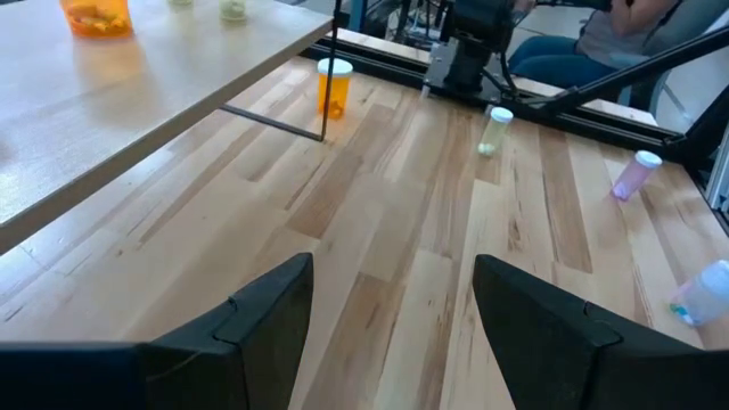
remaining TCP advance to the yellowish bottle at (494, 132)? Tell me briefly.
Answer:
Approx. 379 mm.
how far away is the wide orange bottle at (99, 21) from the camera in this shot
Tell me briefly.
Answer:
I'd estimate 255 mm.
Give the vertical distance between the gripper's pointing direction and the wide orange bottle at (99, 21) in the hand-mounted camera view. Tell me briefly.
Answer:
Nudge it 91 mm up.
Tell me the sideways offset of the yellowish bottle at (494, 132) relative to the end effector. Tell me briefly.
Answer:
For the yellowish bottle at (494, 132): 152 mm to the right.
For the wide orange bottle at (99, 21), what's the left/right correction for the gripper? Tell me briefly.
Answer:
It's 198 mm to the left.
